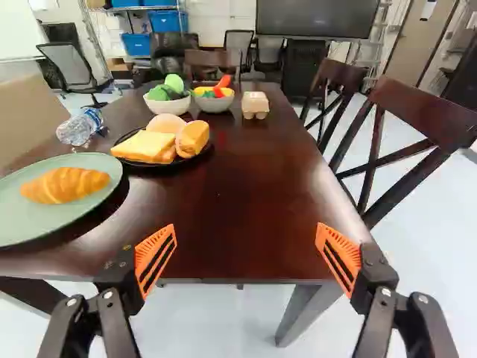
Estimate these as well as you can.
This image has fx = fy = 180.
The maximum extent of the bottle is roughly 6 inches.
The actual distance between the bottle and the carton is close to 20 inches.
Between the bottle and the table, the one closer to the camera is the table.
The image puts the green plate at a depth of 11 inches.
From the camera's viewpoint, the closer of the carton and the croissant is the croissant.
